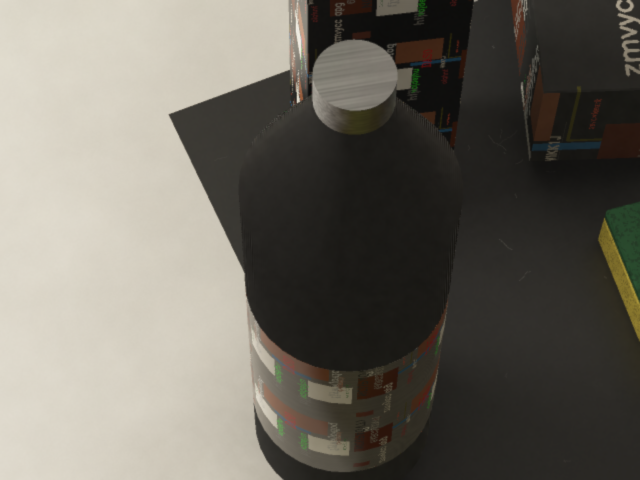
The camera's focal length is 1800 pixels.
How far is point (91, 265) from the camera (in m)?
0.951
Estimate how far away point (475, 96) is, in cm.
100.2
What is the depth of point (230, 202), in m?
0.969
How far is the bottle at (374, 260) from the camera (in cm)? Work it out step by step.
Real span ≈ 8.4 cm
Edges: (243, 260), (453, 260)
Apparent span = 453 − 243 = 210 px
Distance from the camera = focal length × real span / apparent span = 1800 × 8.4 / 210 = 72.0 cm
